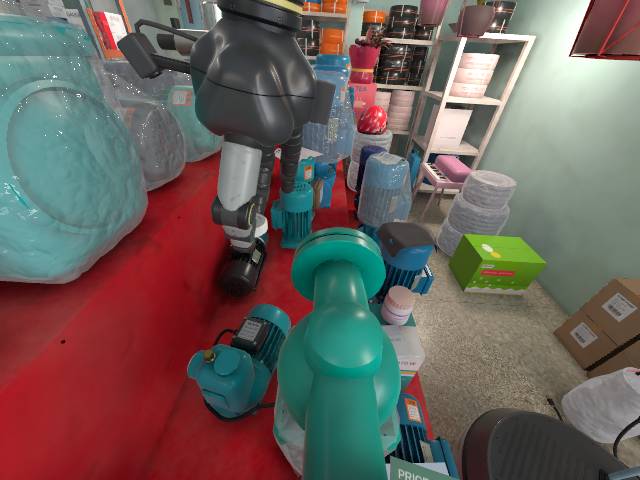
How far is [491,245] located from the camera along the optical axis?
1.78 meters

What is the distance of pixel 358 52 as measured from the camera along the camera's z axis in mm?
2118

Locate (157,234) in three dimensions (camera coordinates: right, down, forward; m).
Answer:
(-0.357, -0.012, 0.533)

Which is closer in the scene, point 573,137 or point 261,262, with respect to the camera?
point 261,262

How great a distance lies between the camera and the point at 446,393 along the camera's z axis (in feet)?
4.18

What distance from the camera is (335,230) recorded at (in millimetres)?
399

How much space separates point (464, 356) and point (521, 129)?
211.6 cm

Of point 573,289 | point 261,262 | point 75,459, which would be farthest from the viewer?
point 573,289

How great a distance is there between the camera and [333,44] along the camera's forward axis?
2.21 metres

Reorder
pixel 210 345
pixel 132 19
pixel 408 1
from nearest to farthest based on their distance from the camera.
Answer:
pixel 210 345 → pixel 132 19 → pixel 408 1

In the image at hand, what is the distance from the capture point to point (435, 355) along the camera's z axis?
1.44m

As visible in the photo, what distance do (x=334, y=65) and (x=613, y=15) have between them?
4.192ft

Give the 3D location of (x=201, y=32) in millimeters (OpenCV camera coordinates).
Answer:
(-529, -927, 1085)

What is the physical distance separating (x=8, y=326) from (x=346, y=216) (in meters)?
1.17

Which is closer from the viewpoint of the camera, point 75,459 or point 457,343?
point 75,459

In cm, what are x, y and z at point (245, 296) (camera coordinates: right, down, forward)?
(-25.5, 19.4, 83.2)

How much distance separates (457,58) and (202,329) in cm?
290.2

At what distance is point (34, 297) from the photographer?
14.98 inches

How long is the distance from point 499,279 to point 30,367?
2.20m

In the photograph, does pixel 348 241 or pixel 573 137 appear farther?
pixel 573 137

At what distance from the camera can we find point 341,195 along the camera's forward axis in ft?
5.00

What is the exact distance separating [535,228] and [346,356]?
2.50m

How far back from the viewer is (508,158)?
2.36m
